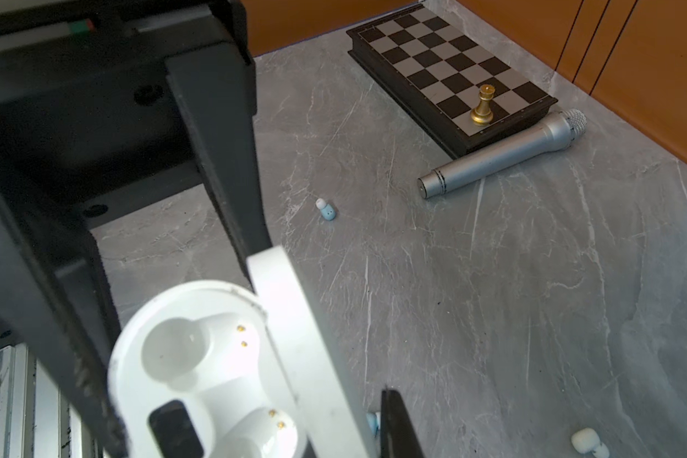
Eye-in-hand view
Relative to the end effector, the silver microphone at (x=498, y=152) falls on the right.
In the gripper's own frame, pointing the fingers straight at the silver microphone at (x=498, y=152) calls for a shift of 6.8 in right and 2.9 in down.
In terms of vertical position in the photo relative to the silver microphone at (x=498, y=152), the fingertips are further down.
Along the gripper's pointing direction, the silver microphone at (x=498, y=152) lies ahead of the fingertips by 14.6 in.
